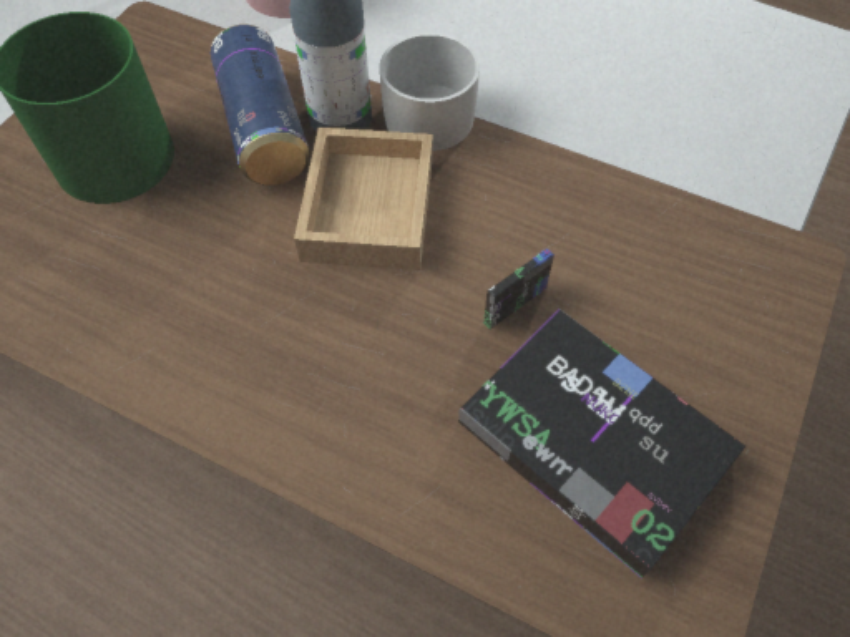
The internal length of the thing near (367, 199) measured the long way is 9.3 centimetres.
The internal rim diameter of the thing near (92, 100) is 9.1 centimetres.
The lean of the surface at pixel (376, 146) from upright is 1°.
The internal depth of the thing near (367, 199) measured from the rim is 2.0 centimetres.
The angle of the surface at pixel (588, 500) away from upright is 89°.
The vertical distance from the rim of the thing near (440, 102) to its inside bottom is 4.8 centimetres.
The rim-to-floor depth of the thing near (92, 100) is 9.8 centimetres.
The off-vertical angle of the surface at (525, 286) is 1°.
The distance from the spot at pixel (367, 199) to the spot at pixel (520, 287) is 14.4 centimetres.
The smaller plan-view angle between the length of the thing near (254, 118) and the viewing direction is 17°.
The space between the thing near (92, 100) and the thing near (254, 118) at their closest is 4.7 centimetres.
